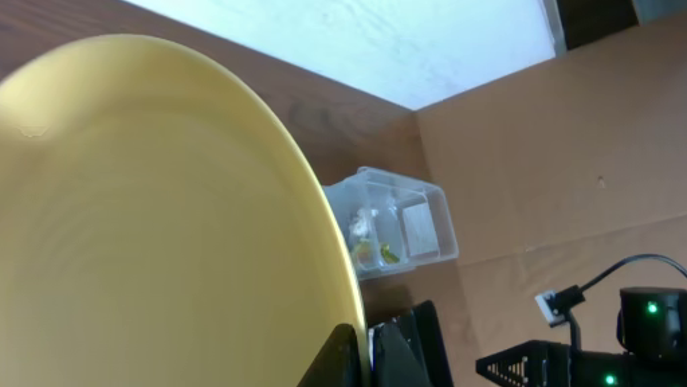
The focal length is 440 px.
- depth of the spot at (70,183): 0.159 metres.
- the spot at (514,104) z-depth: 1.007 metres.
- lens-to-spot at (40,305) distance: 0.159 metres.
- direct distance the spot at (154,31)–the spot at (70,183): 0.367 metres.
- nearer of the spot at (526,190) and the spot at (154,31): The spot at (154,31).
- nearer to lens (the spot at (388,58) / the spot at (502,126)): The spot at (388,58).
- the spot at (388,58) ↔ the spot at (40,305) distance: 0.686 metres.
